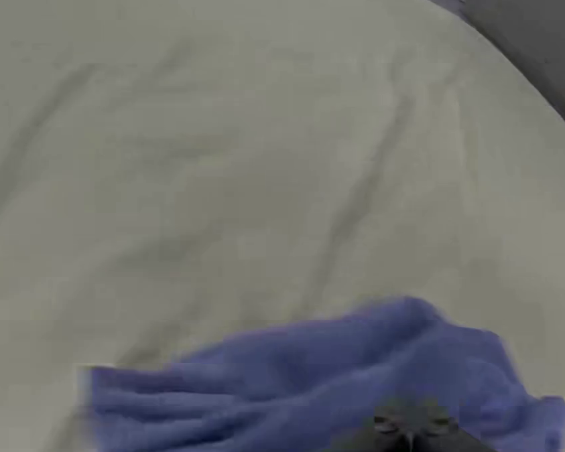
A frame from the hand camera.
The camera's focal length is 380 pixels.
Work out how far pixel (x=164, y=170) is from the camera's viewpoint. No need to be exact. Use a full sentence. -> The photo places pixel (x=164, y=170) at a depth of 0.31 meters.
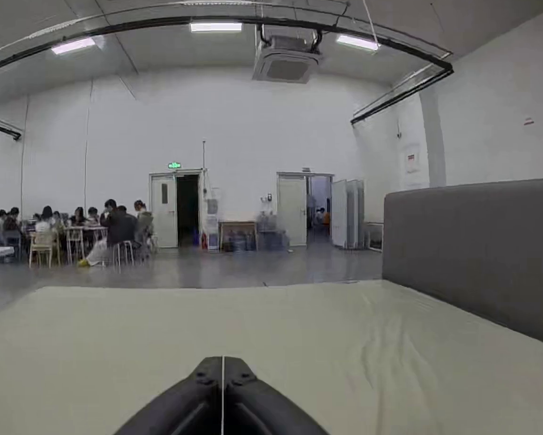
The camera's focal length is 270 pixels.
Work out how far pixel (x=55, y=151) is from the camera's viewpoint. No need to be exact. Use a full sentence. -> The photo places pixel (x=55, y=151) at a depth of 4.55 meters.
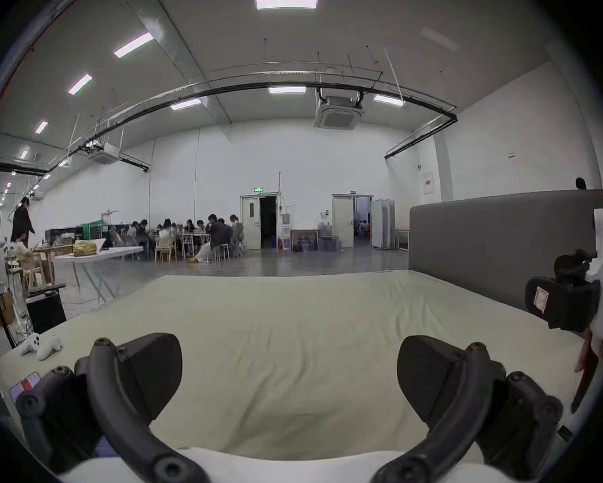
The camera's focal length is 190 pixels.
Work out how far pixel (x=231, y=384) is from the camera's viewpoint. No need to be exact. Use a full sentence. -> The photo places pixel (x=231, y=384) at a depth of 0.30 meters.
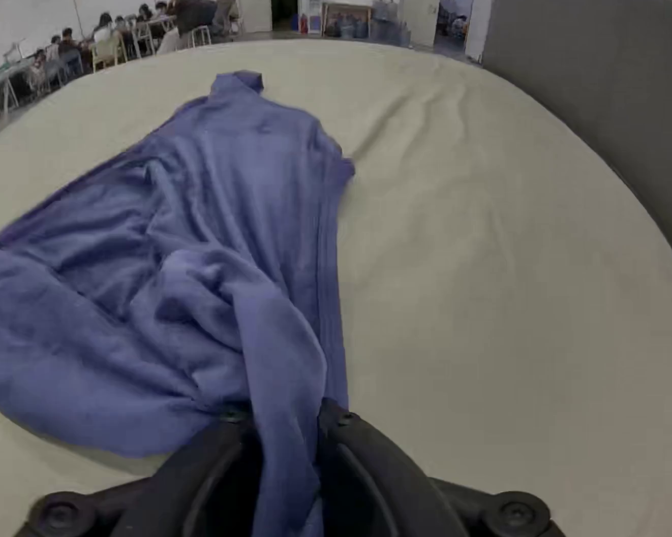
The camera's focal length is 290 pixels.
Work out how far pixel (x=267, y=27) is from the camera's viewpoint. No need to be exact. Use a full sentence. -> The photo places pixel (x=267, y=27) at a depth of 5.00 meters.
